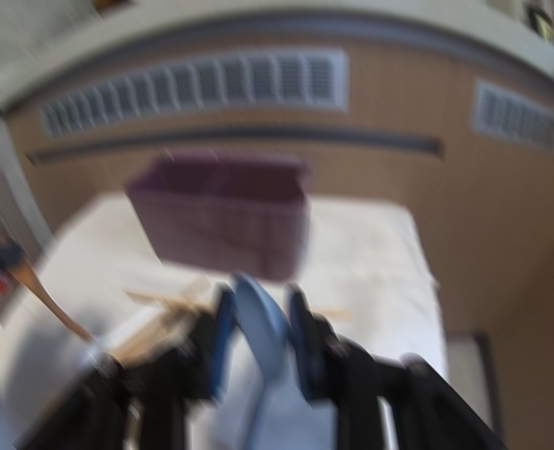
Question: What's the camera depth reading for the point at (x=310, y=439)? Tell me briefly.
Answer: 6 inches or so.

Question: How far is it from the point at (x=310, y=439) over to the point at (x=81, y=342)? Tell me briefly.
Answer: 10 inches

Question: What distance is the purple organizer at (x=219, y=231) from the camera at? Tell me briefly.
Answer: The camera is 10 inches from the purple organizer at (x=219, y=231).

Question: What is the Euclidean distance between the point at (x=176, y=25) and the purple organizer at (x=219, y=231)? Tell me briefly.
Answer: roughly 11 inches

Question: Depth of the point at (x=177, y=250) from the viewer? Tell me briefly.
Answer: Estimated at 11 inches.

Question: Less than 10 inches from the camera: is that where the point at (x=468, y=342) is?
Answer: No

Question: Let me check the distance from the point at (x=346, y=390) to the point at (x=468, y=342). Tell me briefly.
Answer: Just about 38 inches.

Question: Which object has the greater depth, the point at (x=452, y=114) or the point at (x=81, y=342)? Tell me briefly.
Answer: The point at (x=452, y=114) is further away.

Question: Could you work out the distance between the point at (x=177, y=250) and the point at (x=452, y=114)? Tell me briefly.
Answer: Straight line: 16 inches.

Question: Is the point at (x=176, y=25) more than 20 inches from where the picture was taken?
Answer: No

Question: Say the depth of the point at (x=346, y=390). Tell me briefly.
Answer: Looks like 2 inches.

